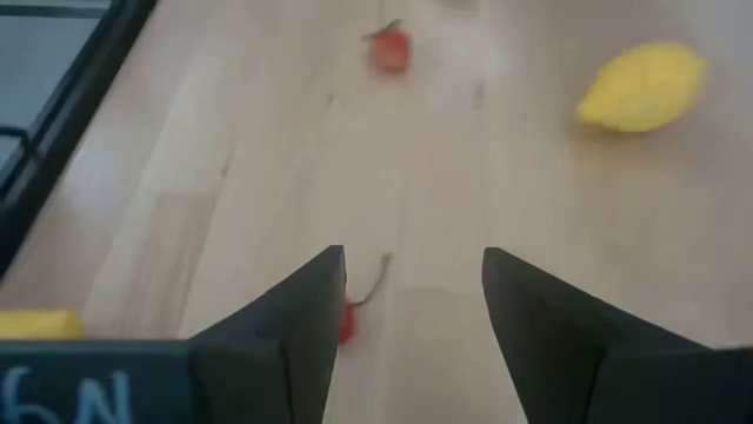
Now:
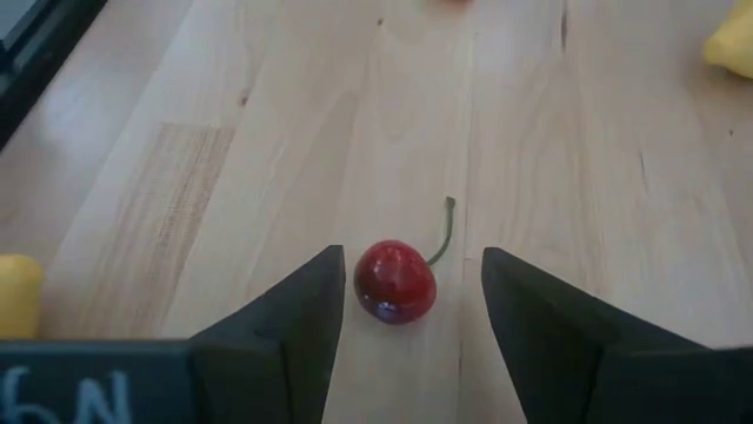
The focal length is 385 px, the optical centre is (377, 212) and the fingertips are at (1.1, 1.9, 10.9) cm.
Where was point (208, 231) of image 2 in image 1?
[200, 284]
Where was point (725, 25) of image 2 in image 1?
[591, 93]
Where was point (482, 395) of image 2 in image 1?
[417, 400]
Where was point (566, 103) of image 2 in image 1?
[478, 159]
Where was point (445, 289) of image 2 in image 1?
[380, 321]
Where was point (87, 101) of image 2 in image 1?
[100, 177]
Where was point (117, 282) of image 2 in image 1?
[133, 328]
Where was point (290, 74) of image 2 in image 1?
[261, 147]
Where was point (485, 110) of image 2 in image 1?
[415, 169]
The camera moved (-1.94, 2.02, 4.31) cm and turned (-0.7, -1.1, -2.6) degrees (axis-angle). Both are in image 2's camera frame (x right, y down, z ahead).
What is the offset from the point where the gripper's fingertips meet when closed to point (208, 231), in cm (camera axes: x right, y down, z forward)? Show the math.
Same point in image 1: (200, 284)
Lens distortion: small
Corrected for the turn = (200, 284) rotated by (0.7, 1.1, 2.6) degrees = (206, 271)
Disparity in y = 271 - 231 = 40 px
Pixels from centre = 271 - 212 = 59 px
Depth = (focal length * move down - pixels from centre * move ahead) / disparity = (385 * 2.02 - 59 * 4.31) / 40 = (777.7 - 254.29) / 40 = 523.41 / 40 = 13.1 cm
Right of the camera = (x - centre x) * depth / focal length = (208 - 377) * 13.1 / 385 = -5.8 cm
Down from the camera = (y - centre y) * depth / focal length = (231 - 212) * 13.1 / 385 = 0.6 cm
Offset = (right, down, depth) - fingertips = (-5.8, 0.6, 13.1) - (1.1, 1.9, 10.9) = (-6.9, -1.3, 2.2) cm
Is that point where the fingertips would close? no
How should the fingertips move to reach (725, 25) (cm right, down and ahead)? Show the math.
Same point in image 1: (591, 93)
Lens distortion: small
Corrected for the turn = (591, 93) rotated by (0.7, 1.1, 2.6) degrees = (607, 97)
Disparity in x = 607 - 725 = -118 px
Pixels from centre = 607 - 377 = 230 px
Depth = (focal length * move right - pixels from centre * move ahead) / disparity = (385 * (-1.94) - 230 * 4.31) / (-118) = (-746.9 - 991.3) / (-118) = -1738.2 / (-118) = 14.7 cm
Right of the camera = (x - centre x) * depth / focal length = (725 - 377) * 14.7 / 385 = 13.3 cm
Down from the camera = (y - centre y) * depth / focal length = (25 - 212) * 14.7 / 385 = -7.1 cm
Offset = (right, down, depth) - fingertips = (13.3, -7.1, 14.7) - (1.1, 1.9, 10.9) = (12.2, -9.0, 3.8) cm
Is that point where the fingertips would close? no
